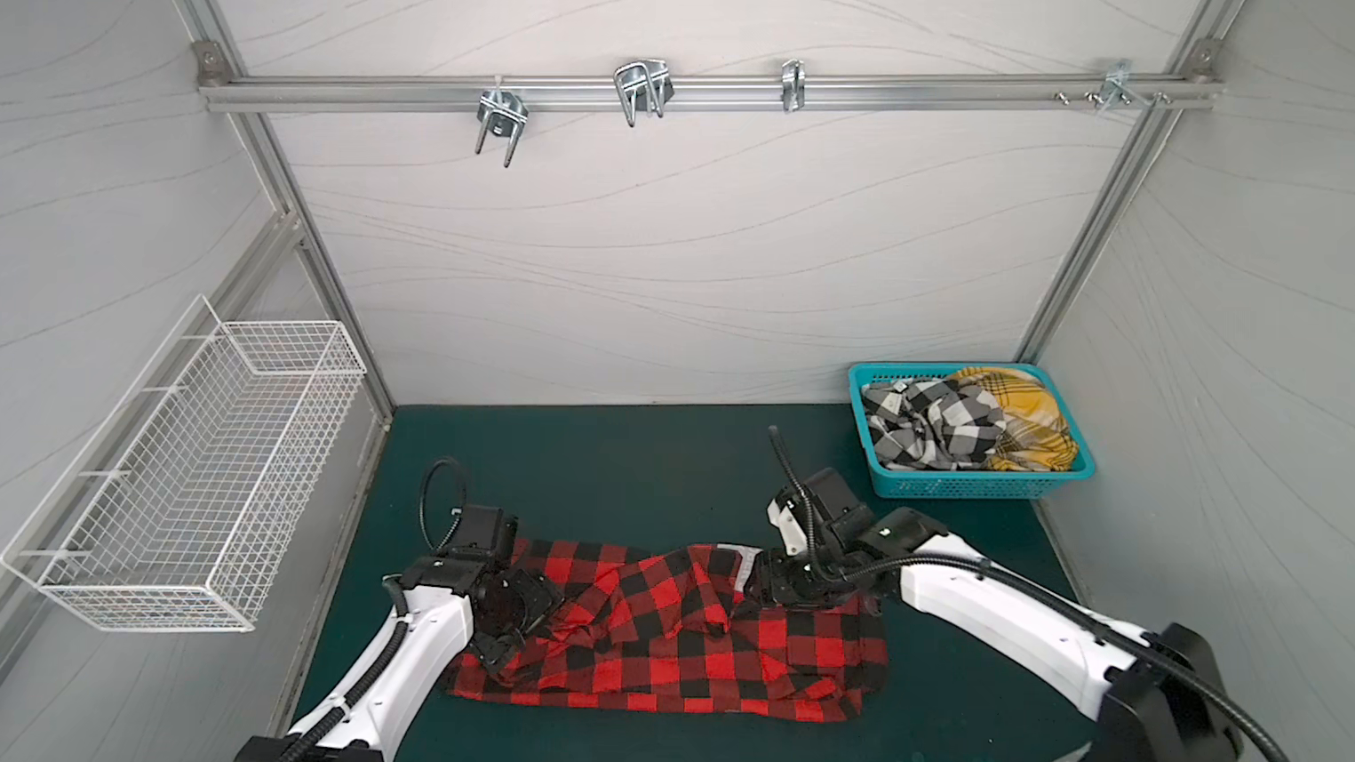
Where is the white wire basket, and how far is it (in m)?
(184, 509), 0.697 m
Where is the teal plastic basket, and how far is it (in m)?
(965, 431), 1.066 m
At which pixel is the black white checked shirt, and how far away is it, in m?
(917, 423), 1.116 m
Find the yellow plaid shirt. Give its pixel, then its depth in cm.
(1035, 435), 105.3 cm
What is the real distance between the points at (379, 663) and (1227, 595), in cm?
93.8
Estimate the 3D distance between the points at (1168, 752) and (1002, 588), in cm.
14.7
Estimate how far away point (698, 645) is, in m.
0.909
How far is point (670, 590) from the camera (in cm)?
95.4
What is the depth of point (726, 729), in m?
0.859
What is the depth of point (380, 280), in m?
1.063
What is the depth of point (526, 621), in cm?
76.6
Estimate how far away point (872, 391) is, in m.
1.174
